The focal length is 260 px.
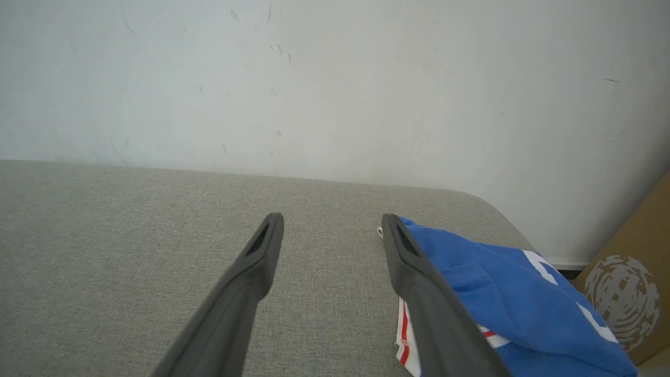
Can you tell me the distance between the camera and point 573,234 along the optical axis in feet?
2.31

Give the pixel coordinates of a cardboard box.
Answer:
(627, 293)

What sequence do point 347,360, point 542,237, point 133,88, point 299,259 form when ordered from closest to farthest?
point 347,360 → point 299,259 → point 133,88 → point 542,237

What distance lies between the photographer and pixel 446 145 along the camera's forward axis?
1.879ft

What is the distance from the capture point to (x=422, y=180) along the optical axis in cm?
62.1

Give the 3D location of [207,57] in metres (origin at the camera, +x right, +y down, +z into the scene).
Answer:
(-0.249, -0.293, 0.493)

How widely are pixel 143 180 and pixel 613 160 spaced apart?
0.99 metres

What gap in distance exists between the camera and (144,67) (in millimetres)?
506

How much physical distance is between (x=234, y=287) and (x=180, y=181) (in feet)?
1.41

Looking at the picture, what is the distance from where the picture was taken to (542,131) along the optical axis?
0.55 metres

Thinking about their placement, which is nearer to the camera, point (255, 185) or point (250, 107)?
point (255, 185)

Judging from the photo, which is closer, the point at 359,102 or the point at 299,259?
the point at 299,259

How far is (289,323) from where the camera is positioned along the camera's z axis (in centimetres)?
22.9

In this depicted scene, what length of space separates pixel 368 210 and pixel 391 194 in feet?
0.27

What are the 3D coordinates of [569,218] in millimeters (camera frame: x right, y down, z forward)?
(628, 27, 674)

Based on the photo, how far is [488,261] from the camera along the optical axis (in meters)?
0.27

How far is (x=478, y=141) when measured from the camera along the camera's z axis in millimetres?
565

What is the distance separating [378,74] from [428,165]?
231mm
